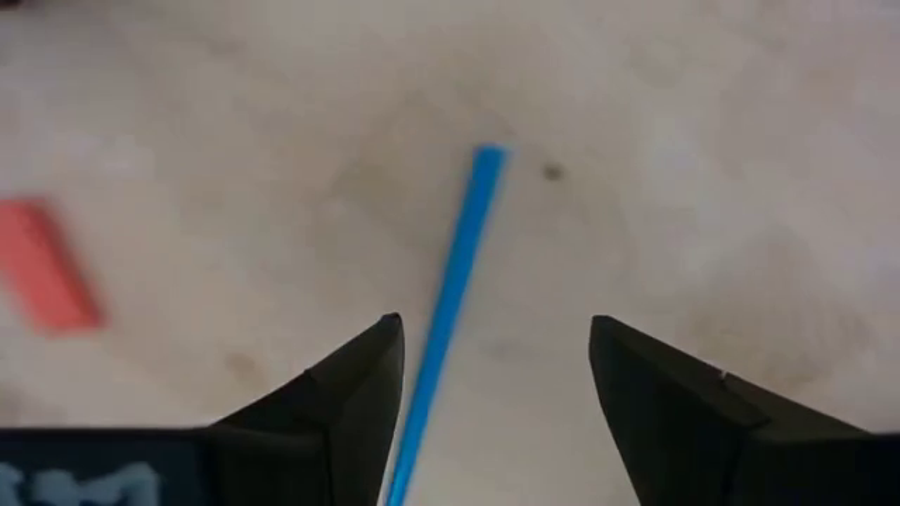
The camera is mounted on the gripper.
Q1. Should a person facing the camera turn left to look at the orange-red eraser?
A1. No.

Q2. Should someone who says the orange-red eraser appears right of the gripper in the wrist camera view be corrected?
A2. Yes.

